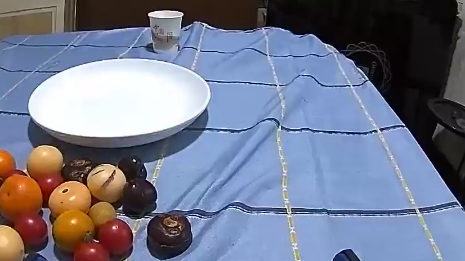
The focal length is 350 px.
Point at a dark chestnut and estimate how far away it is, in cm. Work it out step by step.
Location: (170, 237)
Opposite edges: (147, 238), (191, 231)
Apparent size = √((191 - 147)² + (238 - 231)²) = 45 px
True size ≈ 3.9 cm
Distance = focal length × true size / apparent size = 350 × 3.9 / 45 = 30.3 cm
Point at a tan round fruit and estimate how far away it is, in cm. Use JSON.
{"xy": [1, 250], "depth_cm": 24.4}
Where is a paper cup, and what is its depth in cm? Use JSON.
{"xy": [164, 21], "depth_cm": 66.4}
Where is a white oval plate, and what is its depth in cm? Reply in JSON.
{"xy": [120, 102], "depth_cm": 50.8}
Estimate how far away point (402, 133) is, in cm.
44.5
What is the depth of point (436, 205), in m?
0.33
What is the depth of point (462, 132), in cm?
111.0
